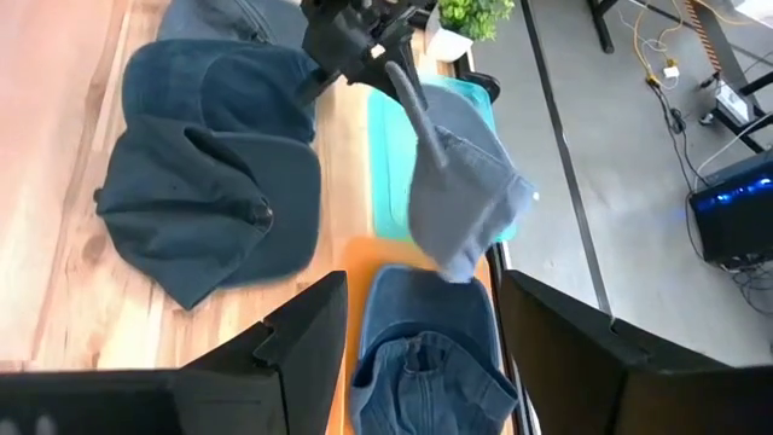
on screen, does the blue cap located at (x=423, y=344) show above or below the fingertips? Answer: The blue cap located at (x=423, y=344) appears below the fingertips in the picture.
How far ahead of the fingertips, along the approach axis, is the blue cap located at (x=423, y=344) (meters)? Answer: 0.256 m in the pointing direction.
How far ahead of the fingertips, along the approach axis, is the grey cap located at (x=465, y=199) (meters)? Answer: 0.214 m in the pointing direction.
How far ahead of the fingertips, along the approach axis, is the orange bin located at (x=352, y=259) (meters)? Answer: 0.345 m in the pointing direction.
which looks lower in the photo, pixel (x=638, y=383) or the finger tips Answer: In the photo, pixel (x=638, y=383) appears lower than the finger tips.
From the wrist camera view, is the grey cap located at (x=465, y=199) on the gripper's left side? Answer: Nope.
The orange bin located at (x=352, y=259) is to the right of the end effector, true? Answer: Nope.
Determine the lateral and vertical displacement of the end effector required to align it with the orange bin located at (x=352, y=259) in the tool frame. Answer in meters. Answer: You'd move 0.064 m to the left and 0.165 m down.
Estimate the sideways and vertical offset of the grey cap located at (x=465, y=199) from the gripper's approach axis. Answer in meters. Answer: Aligning the claw with the grey cap located at (x=465, y=199) in gripper coordinates takes 0.048 m to the right and 0.044 m down.
